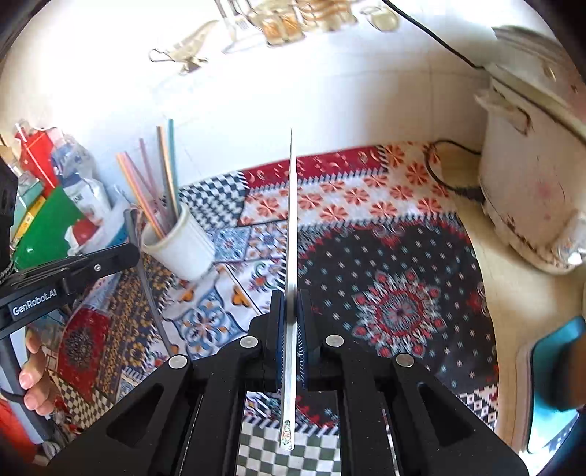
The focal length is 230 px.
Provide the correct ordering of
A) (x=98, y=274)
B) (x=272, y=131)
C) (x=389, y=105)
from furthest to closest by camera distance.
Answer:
(x=272, y=131) → (x=389, y=105) → (x=98, y=274)

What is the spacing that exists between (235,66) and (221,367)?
1.154 feet

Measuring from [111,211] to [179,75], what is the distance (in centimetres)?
32.7

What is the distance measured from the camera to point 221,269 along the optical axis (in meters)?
0.325

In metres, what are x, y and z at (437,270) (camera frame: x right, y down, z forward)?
(0.178, 0.033, 0.222)

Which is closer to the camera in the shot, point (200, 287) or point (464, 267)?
point (464, 267)

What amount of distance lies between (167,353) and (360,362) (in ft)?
0.981

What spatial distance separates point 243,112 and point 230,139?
0.058 metres

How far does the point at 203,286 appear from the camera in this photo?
1.033 ft

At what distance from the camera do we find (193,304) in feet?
0.988

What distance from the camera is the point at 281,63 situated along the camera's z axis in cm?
24.2

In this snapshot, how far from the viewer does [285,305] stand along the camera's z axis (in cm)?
11.3

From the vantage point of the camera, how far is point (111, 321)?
1.085 feet

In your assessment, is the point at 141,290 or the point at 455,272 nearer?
the point at 455,272

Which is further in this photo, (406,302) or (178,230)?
(178,230)

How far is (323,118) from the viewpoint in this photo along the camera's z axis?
306 millimetres

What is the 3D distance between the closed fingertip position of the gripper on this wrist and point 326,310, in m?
0.127

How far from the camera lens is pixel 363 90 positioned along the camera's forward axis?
0.846 ft

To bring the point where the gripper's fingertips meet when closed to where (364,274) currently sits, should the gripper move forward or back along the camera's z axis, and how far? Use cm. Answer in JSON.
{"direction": "forward", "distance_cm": 12.4}

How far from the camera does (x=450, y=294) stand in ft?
0.653

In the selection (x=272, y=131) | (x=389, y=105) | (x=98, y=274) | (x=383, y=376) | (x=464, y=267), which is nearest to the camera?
(x=383, y=376)

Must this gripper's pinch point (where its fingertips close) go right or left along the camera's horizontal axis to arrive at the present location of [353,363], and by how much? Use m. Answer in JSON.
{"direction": "right", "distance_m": 0.021}

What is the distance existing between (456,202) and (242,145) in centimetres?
36.1

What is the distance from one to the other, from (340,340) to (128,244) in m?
0.158

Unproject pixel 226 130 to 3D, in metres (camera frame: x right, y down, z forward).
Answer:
(-0.101, -0.188, 0.341)

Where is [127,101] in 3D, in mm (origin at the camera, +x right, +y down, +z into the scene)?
(-297, -263, 281)

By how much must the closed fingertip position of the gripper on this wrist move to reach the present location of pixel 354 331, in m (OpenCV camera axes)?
(0.070, 0.057, 0.087)
